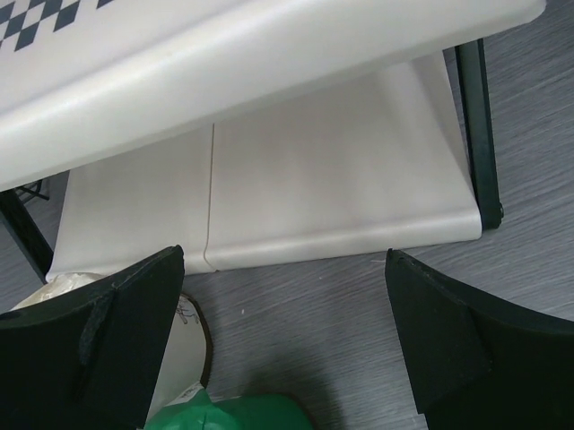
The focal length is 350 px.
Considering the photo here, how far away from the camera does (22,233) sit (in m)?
0.404

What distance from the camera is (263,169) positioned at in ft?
1.100

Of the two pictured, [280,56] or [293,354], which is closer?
[280,56]

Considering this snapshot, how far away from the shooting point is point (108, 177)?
16.80 inches

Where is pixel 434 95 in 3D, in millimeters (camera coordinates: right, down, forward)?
(119, -97, 285)

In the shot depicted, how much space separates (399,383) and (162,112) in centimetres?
23.9

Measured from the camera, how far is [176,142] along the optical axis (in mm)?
397

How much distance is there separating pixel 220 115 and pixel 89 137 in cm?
5.4

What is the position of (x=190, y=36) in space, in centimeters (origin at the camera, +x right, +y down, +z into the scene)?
(-2.8, -5.1, 10.0)

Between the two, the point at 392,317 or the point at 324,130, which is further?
the point at 324,130

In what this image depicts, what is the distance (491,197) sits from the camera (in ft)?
0.781

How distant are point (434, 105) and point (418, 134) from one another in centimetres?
2.8

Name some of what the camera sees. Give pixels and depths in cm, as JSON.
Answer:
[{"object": "green roll", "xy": [233, 414], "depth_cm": 19.0}, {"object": "shelf", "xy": [314, 206], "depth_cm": 29.9}]

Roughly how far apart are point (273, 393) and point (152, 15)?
10.71 inches

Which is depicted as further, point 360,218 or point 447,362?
point 360,218

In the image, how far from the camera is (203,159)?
1.221 ft

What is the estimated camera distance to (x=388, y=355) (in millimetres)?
259

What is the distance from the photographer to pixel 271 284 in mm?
316
